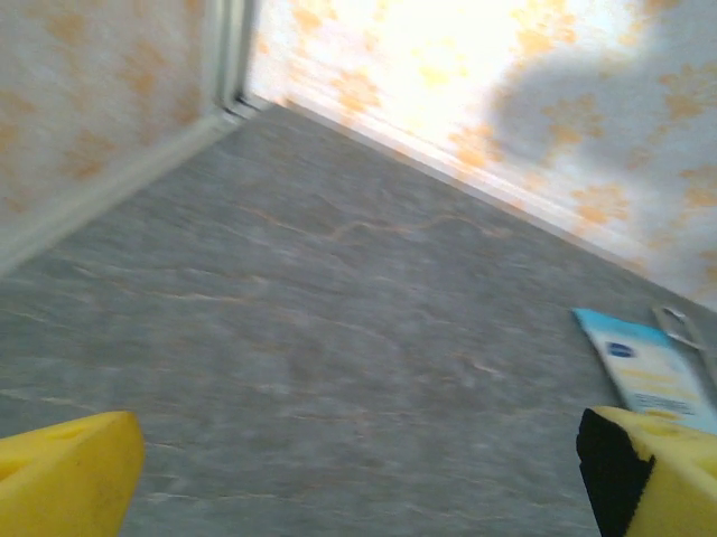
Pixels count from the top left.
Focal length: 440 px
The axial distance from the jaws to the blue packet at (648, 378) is 192 millimeters.
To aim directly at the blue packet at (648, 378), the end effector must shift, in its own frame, down.
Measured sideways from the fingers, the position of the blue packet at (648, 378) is 216 millimeters right.
